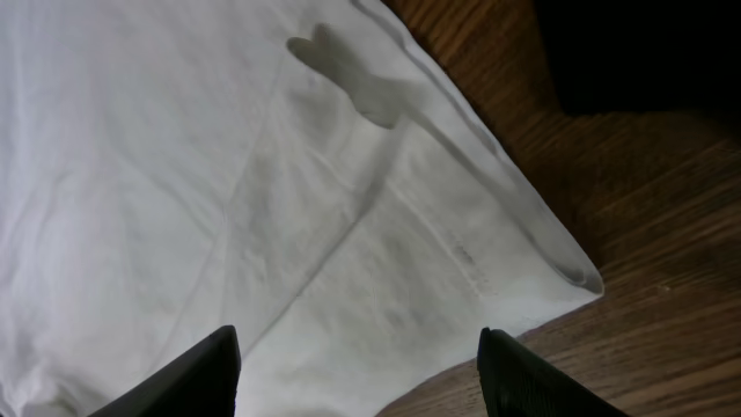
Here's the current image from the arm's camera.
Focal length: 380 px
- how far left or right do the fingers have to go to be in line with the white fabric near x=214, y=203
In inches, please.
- 3.1 inches left
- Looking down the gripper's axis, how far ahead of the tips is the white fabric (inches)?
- 4.0 inches
